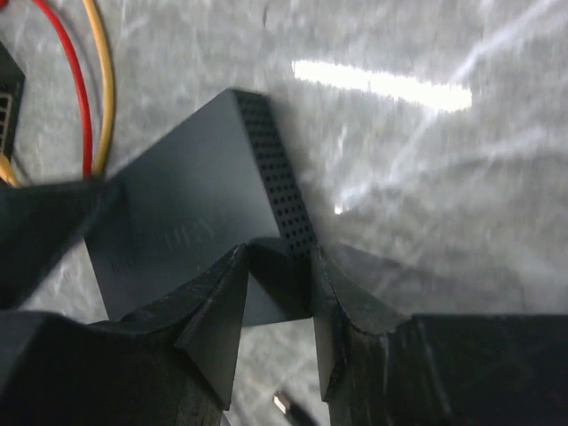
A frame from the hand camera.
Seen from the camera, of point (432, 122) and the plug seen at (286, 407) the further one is the plug seen at (286, 407).
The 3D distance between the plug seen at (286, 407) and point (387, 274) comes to 9.9 centimetres.
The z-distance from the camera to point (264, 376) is 19.3 centimetres.
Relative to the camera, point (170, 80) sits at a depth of 19.7 centimetres.
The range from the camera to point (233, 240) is 15.3 centimetres.
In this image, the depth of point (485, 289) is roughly 12.3 centimetres.
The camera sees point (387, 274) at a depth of 14.3 centimetres.
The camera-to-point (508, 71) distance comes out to 11.0 centimetres.
